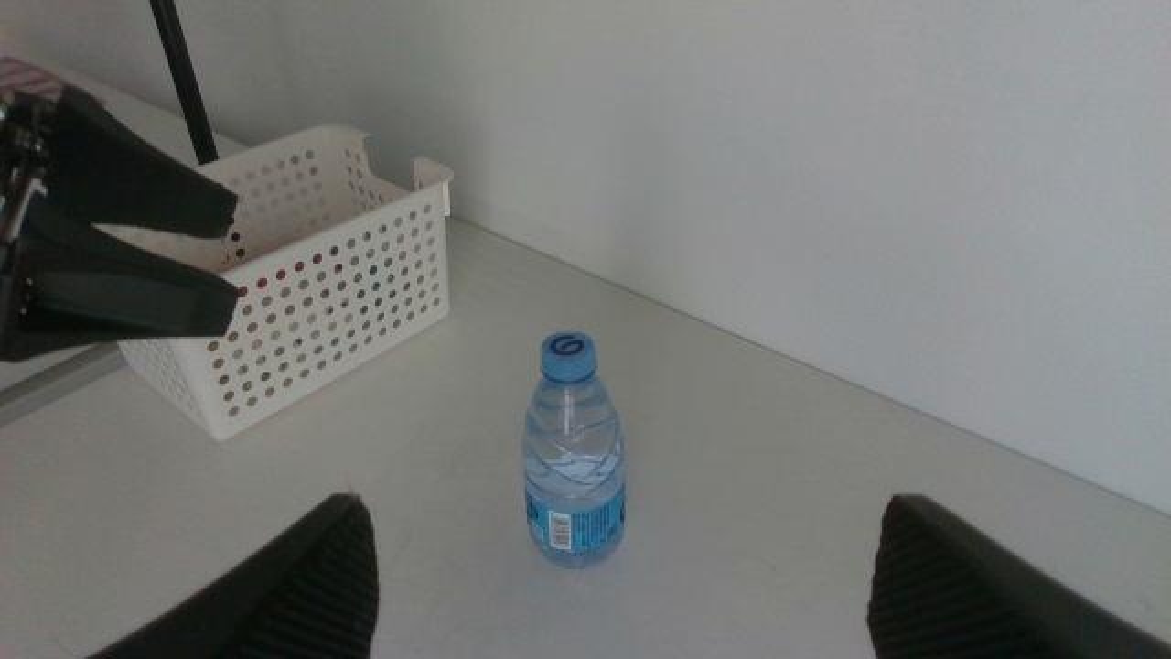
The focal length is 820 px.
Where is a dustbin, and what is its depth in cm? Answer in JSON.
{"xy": [293, 275], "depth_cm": 60.9}
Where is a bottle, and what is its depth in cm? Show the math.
Location: (577, 454)
Opposite edges: (522, 448), (622, 444)
Apparent size = sqrt((622 - 522)**2 + (448 - 444)**2) = 100 px
True size ~ 6.0 cm
Distance from the camera = focal length * true size / apparent size = 820 * 6.0 / 100 = 49.2 cm
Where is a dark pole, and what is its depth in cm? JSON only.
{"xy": [180, 74], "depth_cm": 70.8}
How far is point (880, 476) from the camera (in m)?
0.603
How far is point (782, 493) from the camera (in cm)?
59.2
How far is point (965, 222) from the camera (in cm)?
56.4
